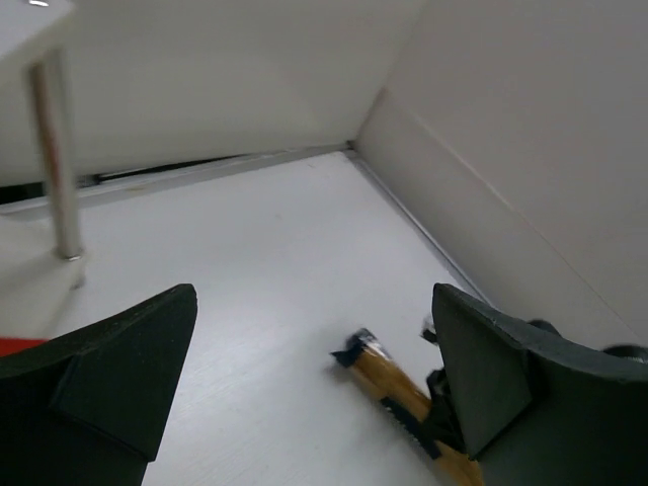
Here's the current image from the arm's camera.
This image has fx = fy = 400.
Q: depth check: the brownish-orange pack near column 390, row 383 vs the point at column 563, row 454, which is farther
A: The brownish-orange pack near column 390, row 383
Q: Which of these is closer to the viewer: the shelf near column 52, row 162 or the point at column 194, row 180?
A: The shelf near column 52, row 162
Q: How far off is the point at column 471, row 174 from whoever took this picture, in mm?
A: Approx. 789 mm
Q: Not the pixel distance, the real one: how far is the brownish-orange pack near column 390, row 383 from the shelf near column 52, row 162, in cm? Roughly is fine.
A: Approx. 47 cm
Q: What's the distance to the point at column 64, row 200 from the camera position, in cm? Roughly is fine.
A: Approx. 39 cm
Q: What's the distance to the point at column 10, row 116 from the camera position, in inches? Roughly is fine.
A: Approx. 19 in
